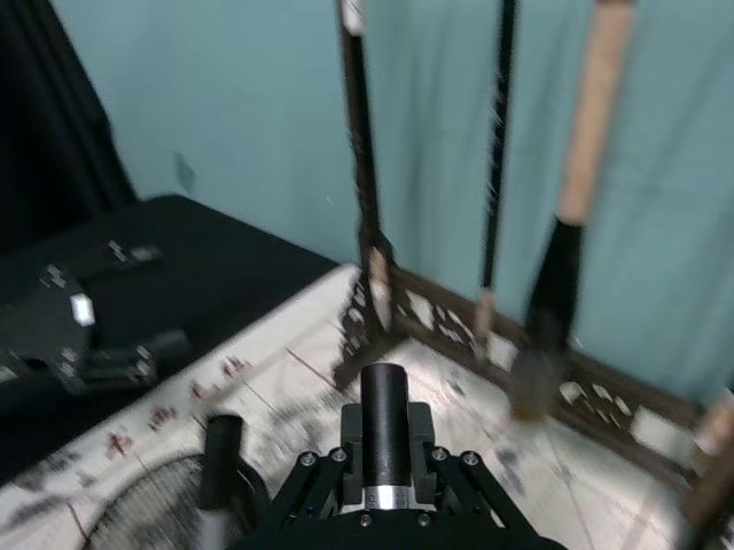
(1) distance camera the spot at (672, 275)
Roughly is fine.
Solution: 11 inches
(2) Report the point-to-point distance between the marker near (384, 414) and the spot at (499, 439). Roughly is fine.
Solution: 7 inches
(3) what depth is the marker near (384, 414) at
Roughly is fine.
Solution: 6 inches
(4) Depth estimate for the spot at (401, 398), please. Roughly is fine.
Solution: 6 inches
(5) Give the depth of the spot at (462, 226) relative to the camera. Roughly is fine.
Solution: 16 inches
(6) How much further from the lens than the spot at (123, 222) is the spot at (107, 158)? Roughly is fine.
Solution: 9 inches
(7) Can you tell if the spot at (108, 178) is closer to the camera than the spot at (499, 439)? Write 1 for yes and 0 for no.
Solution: 0
